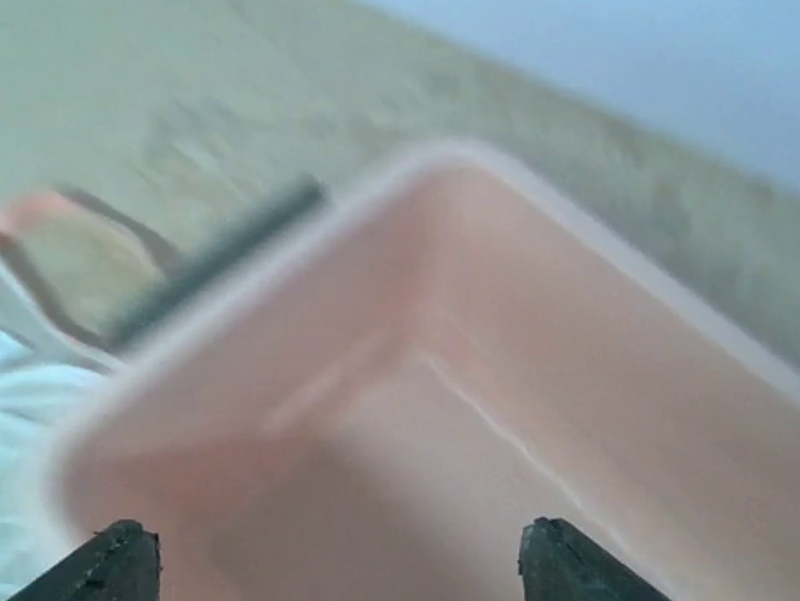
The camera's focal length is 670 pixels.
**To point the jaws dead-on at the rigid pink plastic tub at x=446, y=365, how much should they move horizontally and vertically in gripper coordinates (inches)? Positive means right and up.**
(2.3, -4.4)

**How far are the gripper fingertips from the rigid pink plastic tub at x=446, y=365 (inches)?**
11.2

